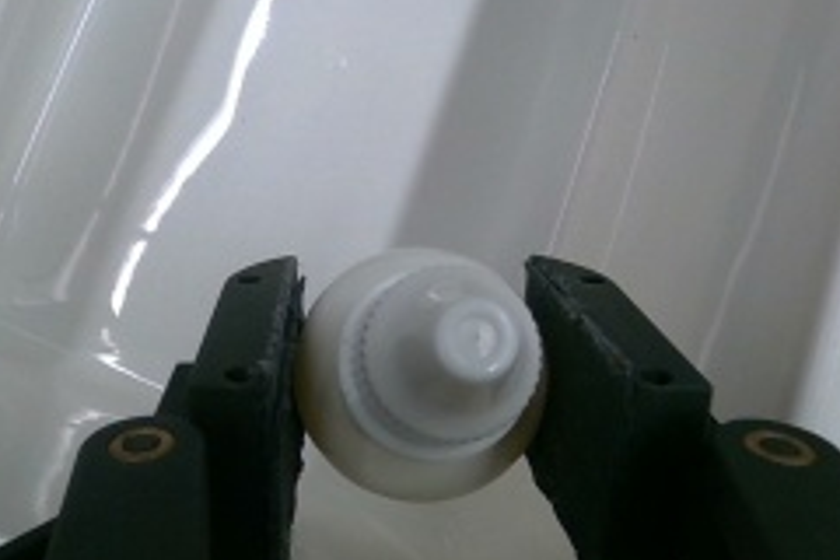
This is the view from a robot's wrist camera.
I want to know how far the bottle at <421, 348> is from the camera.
~79 mm
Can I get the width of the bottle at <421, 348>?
~28 mm
